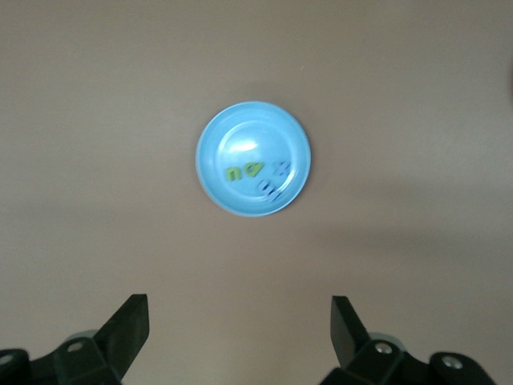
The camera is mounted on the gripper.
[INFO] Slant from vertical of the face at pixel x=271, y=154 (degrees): 89
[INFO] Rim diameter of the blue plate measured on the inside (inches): 7.4
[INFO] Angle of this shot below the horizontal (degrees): 81
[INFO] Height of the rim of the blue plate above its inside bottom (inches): 0.9
